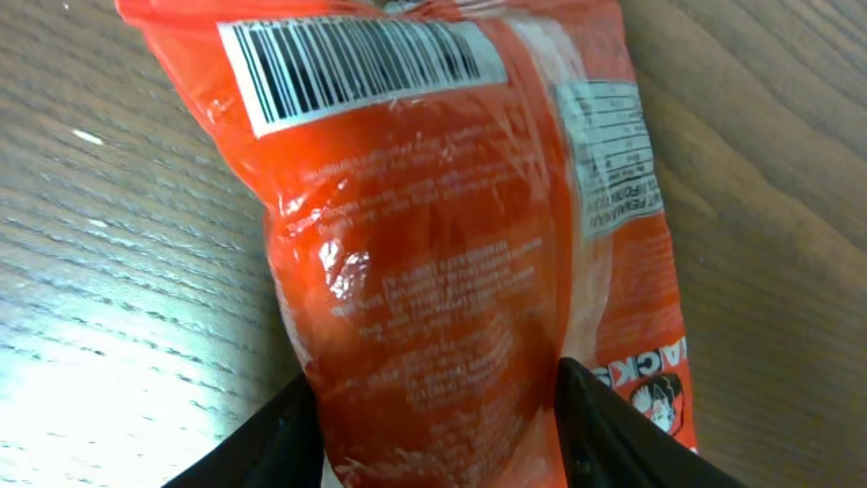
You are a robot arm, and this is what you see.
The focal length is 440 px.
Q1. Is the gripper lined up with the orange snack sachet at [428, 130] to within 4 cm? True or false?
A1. false

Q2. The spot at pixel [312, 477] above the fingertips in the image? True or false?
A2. false

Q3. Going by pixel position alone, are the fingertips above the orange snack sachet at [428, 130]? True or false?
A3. false

